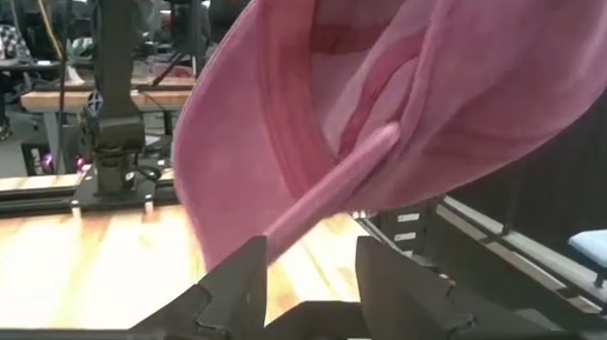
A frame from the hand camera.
[INFO] the point at <526, 195> depth (from camera): 2.211 m
[INFO] range to the point at <195, 321>: 0.058 m
[INFO] the point at <389, 265> distance to camera: 0.085 m
